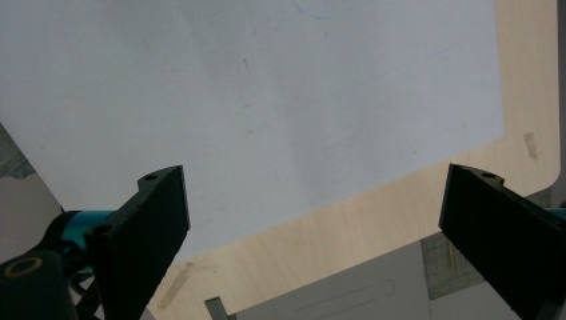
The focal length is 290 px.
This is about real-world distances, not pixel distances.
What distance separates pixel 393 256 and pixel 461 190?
132.7 centimetres

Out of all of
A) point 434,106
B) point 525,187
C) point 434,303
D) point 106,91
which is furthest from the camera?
point 434,303

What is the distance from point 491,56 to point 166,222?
0.381m

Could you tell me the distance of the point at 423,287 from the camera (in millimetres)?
1361

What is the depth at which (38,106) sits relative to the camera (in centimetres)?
27.3

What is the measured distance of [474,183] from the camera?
0.085 meters

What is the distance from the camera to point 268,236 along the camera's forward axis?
36.4 centimetres

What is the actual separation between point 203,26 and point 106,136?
14.6 cm

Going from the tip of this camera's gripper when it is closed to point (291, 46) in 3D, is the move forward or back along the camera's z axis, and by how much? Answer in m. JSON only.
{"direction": "forward", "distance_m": 0.175}

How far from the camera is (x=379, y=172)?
0.345 meters

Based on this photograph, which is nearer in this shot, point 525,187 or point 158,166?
point 158,166

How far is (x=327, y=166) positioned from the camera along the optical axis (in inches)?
13.09

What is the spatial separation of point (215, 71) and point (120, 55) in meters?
0.087

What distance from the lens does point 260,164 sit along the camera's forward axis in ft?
1.051

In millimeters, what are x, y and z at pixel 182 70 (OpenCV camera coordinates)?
(-97, -87, 280)

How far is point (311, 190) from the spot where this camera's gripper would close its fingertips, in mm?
230

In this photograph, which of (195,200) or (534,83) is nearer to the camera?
(195,200)

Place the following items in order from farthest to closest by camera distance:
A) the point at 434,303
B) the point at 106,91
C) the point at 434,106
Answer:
the point at 434,303, the point at 434,106, the point at 106,91

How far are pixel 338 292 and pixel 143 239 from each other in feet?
4.551

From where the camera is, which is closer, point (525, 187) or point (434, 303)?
point (525, 187)

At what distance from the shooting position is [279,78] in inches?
11.62

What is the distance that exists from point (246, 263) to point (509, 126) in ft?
1.226

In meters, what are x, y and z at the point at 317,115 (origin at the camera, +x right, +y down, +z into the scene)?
(0.037, -0.048, 0.312)

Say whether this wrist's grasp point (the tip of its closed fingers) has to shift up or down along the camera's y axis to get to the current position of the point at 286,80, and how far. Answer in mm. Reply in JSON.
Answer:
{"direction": "up", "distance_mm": 87}

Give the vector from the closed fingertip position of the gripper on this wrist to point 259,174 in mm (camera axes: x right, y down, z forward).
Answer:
(-34, 9, 211)

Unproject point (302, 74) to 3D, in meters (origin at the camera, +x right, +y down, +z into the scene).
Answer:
(0.020, -0.088, 0.297)

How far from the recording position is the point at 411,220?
1.273 feet
